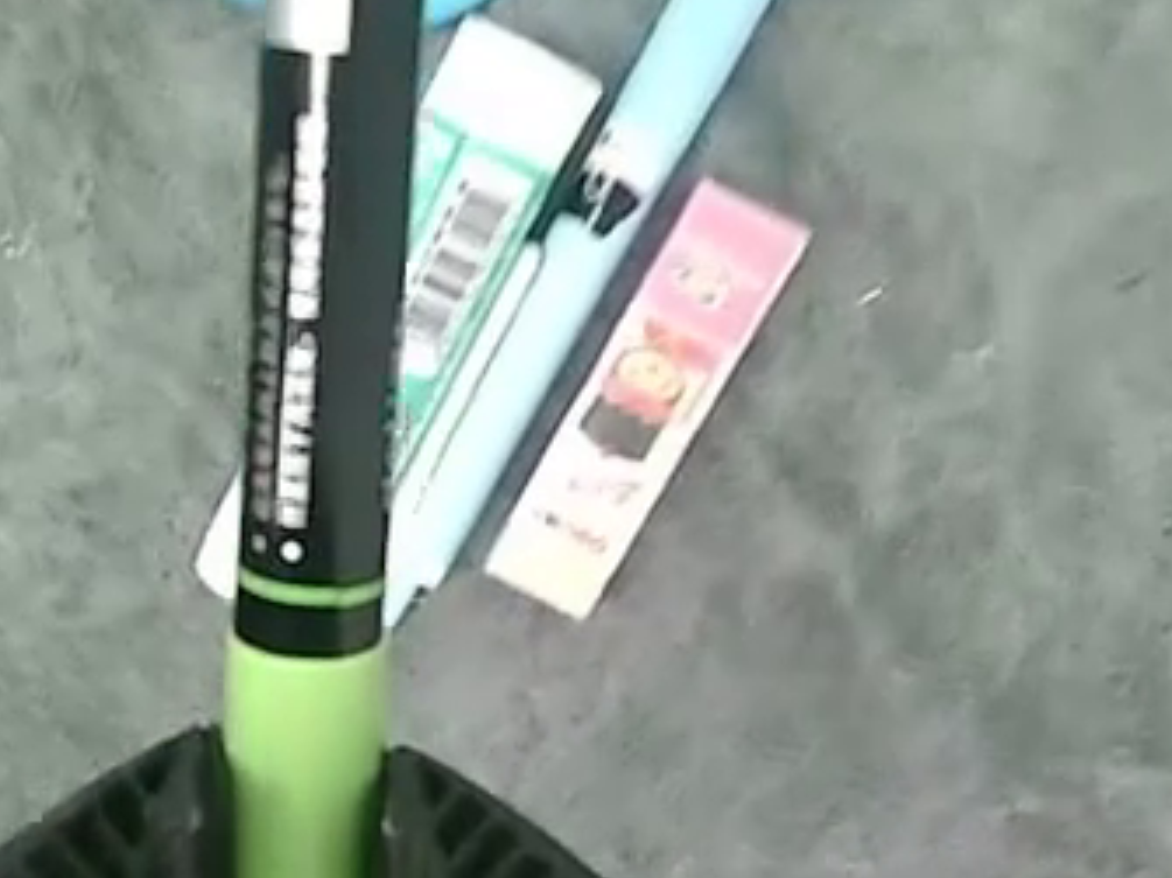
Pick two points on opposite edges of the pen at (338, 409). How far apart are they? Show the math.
Real span ≈ 1.1 cm
Opposite edges: (245, 405), (391, 412)
Span in pixels = √((391 − 245)² + (412 − 405)²) = 146 px
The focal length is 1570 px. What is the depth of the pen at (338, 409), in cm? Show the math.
Depth = focal length × real span / span in pixels = 1570 × 1.1 / 146 = 11.8 cm
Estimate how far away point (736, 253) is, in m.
0.21
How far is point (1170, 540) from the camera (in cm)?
22.9
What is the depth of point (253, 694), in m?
0.13
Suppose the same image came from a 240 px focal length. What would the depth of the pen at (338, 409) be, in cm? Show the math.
Depth = focal length × real span / span in pixels = 240 × 1.1 / 146 = 1.8 cm
